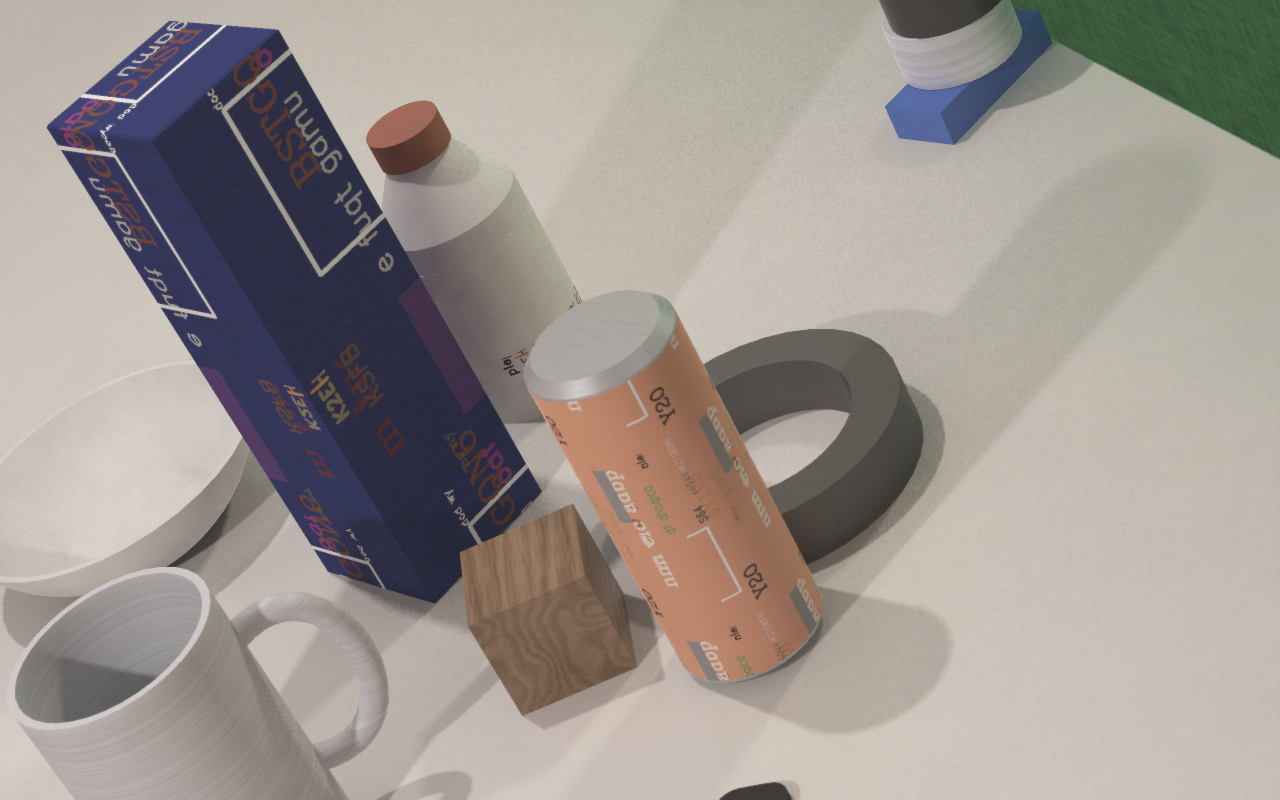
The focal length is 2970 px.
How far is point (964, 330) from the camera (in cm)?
110.2
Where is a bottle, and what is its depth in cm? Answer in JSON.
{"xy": [472, 248], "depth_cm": 113.5}
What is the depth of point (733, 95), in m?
1.320
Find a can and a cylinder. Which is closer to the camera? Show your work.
Can: pixel (674, 485), depth ~ 94.4 cm
Cylinder: pixel (957, 50), depth ~ 120.0 cm
Compare the depths: 94.4 < 120.0
Closer: can
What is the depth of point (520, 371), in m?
1.166
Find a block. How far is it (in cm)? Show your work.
Position in the image: (547, 610)
Opposite edges: (511, 530), (580, 690)
Span in the image = sqrt((580 - 511)**2 + (690 - 530)**2) = 174 px
True span ~ 6.1 cm
Distance from the camera = focal length * true span / span in the image = 2970 * 6.1 / 174 = 104.1 cm
